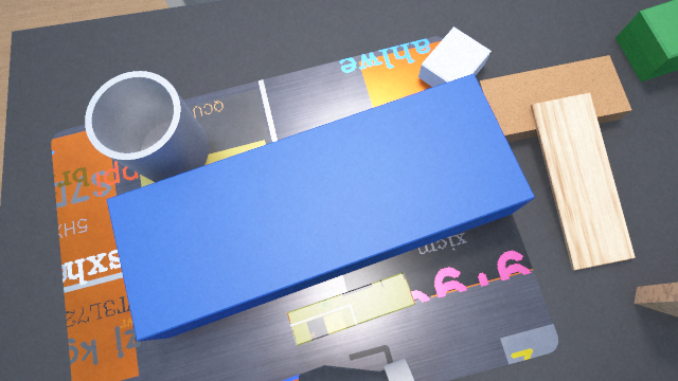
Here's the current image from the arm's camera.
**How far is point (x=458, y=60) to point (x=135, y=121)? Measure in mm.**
Around 232 mm

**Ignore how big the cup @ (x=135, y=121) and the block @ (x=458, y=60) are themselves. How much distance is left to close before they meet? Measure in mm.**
Around 163 mm

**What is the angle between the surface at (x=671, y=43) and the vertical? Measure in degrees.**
Around 89 deg

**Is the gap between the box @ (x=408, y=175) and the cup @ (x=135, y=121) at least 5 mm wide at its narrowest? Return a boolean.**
True

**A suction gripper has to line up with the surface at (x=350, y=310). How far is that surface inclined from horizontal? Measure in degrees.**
Around 0 deg

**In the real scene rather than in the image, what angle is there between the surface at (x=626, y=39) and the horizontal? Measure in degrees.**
Around 90 deg

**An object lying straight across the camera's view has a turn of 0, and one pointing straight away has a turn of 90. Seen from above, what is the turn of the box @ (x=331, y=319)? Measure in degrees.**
Around 19 deg

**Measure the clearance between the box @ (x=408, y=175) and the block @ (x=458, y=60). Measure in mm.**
Around 3 mm

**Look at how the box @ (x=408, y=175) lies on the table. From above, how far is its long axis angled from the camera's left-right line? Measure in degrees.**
Around 19 deg

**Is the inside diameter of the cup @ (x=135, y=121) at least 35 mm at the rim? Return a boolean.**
True

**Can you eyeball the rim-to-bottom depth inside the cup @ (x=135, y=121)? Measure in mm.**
Around 60 mm

